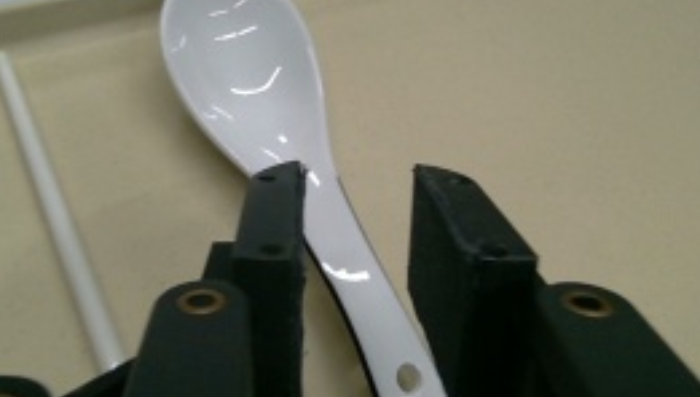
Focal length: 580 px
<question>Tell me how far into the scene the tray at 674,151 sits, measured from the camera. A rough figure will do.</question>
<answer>21 cm or so.</answer>
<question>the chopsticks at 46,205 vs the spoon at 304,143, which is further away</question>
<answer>The spoon, it's more distant.</answer>
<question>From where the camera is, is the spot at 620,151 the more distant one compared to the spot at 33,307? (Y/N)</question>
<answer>Y</answer>
